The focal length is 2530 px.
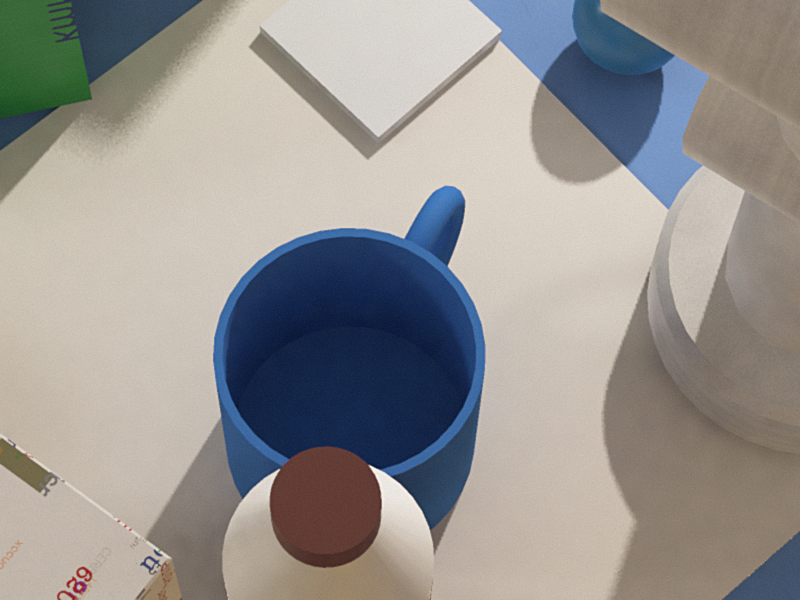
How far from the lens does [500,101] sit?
92.1cm

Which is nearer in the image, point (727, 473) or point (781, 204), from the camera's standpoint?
point (781, 204)

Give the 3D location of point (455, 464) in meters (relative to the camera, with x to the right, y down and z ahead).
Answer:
(0.018, 0.053, 0.816)

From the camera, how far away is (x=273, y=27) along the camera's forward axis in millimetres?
925

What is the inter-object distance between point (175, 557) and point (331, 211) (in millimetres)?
138

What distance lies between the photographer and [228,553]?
72.0 cm

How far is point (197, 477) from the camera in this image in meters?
0.866

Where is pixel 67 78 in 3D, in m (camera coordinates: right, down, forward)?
(-0.118, -0.079, 0.899)

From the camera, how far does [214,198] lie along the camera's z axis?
0.905 metres

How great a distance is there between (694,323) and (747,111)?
0.476 ft

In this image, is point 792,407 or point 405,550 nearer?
point 405,550

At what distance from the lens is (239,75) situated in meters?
0.924

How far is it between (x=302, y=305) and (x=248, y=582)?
0.544 feet

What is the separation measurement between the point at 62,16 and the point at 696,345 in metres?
0.242

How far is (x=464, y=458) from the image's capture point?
828mm

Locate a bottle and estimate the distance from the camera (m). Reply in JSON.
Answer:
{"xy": [328, 535], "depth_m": 0.670}

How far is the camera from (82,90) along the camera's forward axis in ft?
2.987

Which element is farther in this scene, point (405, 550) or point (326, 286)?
point (326, 286)
